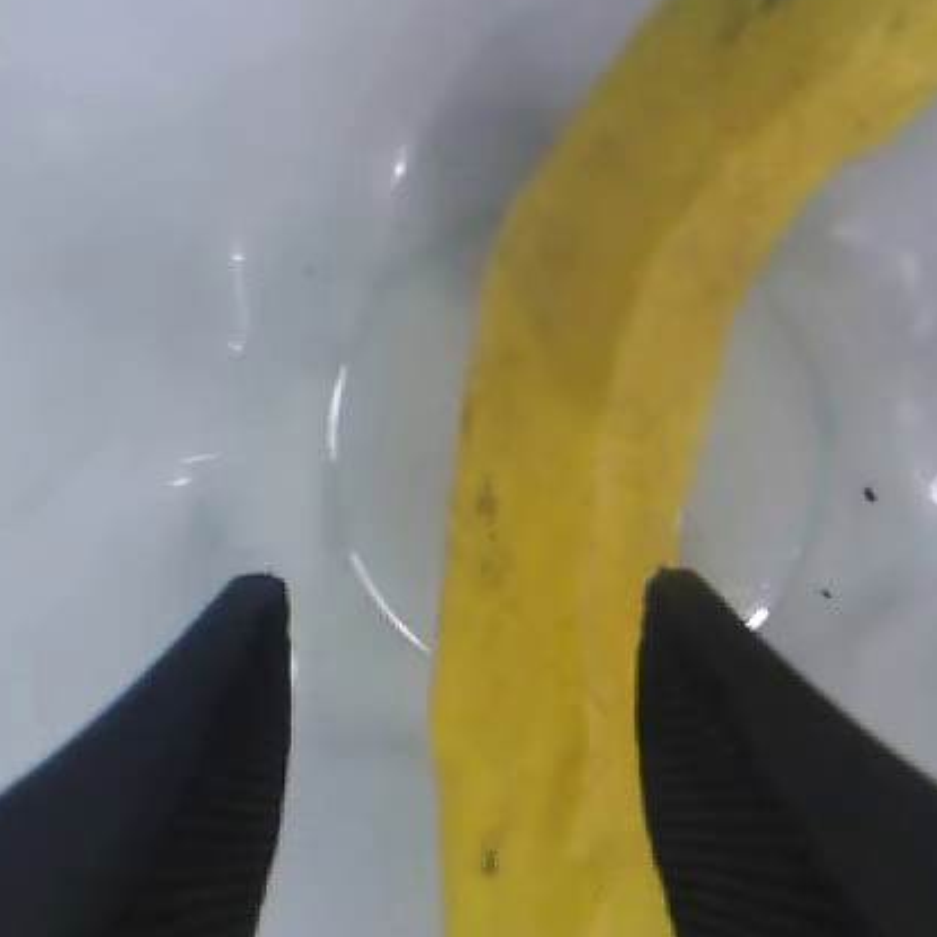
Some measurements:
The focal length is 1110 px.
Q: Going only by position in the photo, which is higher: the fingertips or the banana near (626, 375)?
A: the banana near (626, 375)
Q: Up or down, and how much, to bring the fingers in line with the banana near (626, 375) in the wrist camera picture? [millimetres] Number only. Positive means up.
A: 15
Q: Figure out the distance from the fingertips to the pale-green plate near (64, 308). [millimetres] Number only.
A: 84
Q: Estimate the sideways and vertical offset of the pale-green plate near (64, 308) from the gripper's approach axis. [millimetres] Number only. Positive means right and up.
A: (-59, 21)
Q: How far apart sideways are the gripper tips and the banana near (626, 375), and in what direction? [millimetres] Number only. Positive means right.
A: 23
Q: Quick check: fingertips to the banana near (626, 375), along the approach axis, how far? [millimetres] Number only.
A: 45
